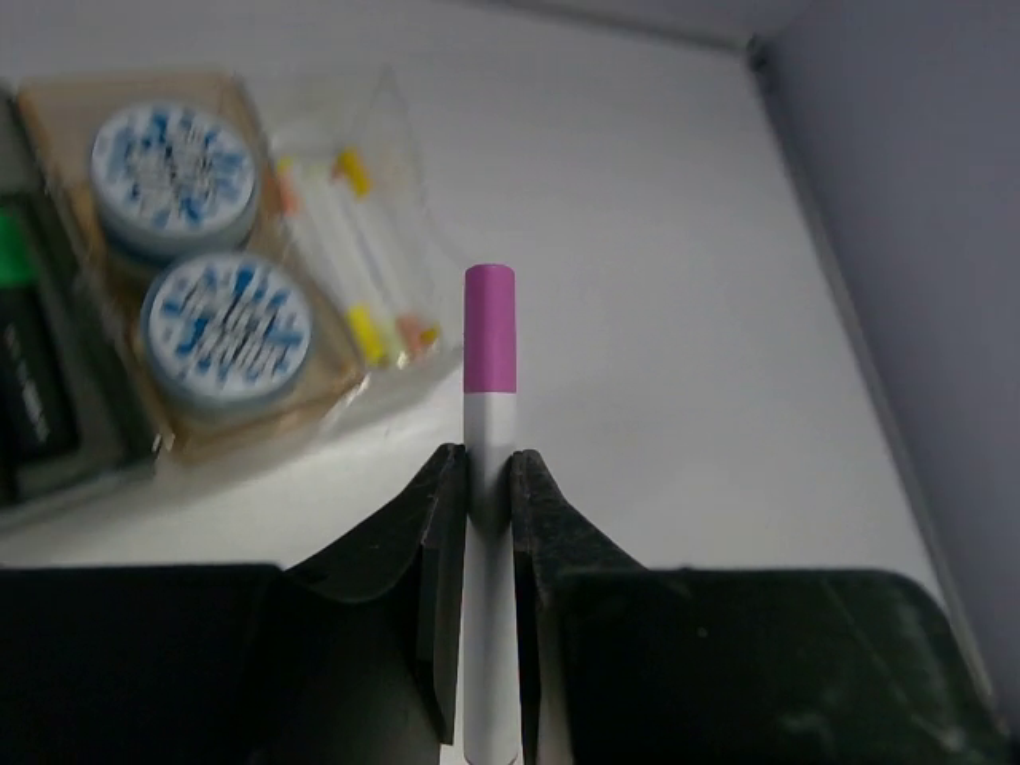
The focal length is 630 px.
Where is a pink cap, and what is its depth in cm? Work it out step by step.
Location: (490, 314)
Edges: (490, 265), (490, 391)
Span in pixels = 391 - 265 = 126 px
True span ≈ 3.2 cm
Depth = focal length · true span / span in pixels = 630 · 3.2 / 126 = 16.0 cm
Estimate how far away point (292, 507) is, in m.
0.302
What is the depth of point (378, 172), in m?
0.377
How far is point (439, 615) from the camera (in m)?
0.094
